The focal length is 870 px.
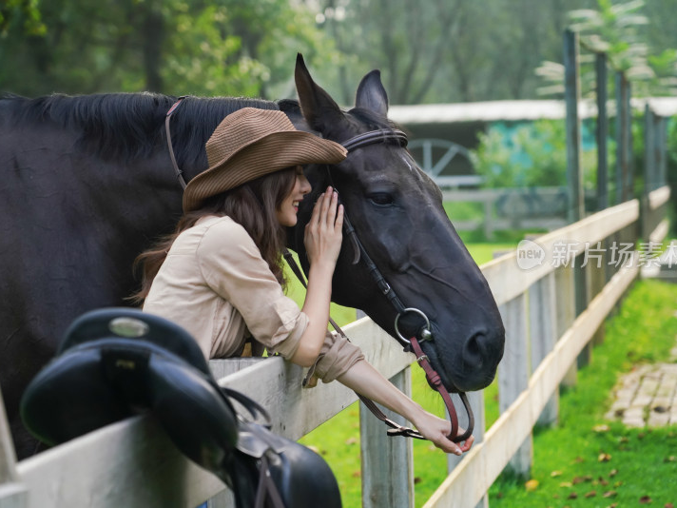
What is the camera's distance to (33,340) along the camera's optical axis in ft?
9.24

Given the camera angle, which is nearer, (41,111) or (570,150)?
(41,111)

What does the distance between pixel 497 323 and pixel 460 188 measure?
31.5 metres

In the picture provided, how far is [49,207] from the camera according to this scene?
114 inches

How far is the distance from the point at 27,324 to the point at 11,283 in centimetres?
15

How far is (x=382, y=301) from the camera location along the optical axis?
2.61 m

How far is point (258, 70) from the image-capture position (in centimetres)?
2365

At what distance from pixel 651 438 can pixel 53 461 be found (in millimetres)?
5281

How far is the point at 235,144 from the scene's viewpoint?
2.38 m

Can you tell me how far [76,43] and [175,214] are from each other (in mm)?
22828

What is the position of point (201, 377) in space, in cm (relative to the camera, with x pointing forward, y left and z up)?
(138, 22, -20)

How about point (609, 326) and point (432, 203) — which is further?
point (609, 326)

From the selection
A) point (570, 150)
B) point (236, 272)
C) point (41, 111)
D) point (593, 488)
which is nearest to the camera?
point (236, 272)

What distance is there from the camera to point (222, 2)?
2394 cm

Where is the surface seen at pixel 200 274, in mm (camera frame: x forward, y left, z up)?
(2113, 336, -50)

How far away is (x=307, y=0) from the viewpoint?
46237 mm

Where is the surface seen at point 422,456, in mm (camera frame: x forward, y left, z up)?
(5694, -552, -1325)

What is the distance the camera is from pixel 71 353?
142 centimetres

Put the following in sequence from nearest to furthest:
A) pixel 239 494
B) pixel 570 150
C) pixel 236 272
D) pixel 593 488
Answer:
pixel 239 494 → pixel 236 272 → pixel 593 488 → pixel 570 150

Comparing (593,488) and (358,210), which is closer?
(358,210)

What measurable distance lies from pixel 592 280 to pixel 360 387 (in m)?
6.91

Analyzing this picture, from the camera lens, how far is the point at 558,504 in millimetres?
4731

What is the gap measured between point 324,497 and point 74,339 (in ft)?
1.71
